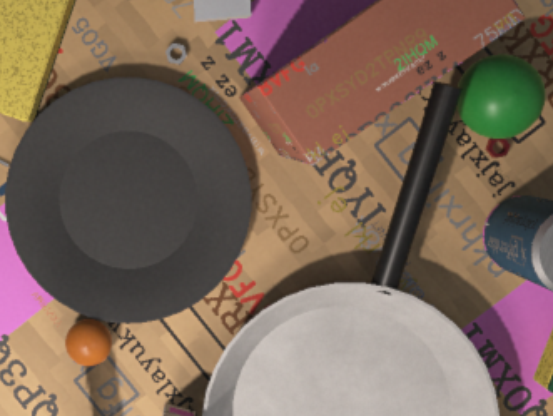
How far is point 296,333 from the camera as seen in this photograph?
0.820m

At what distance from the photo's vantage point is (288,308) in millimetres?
793

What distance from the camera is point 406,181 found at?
76.5 cm

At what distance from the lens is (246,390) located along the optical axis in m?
0.820

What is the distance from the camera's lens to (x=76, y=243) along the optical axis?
796mm

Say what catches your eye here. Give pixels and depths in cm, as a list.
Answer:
- box (383, 55): 59.3 cm

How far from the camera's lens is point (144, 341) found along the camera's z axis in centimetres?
81.3
